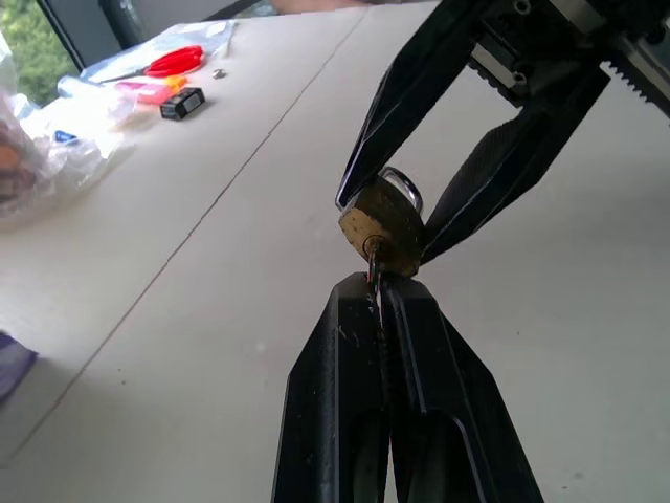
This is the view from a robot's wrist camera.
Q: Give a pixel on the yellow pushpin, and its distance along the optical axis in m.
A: not in frame
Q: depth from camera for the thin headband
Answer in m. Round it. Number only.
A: no thin headband visible
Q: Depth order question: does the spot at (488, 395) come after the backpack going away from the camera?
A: not in view
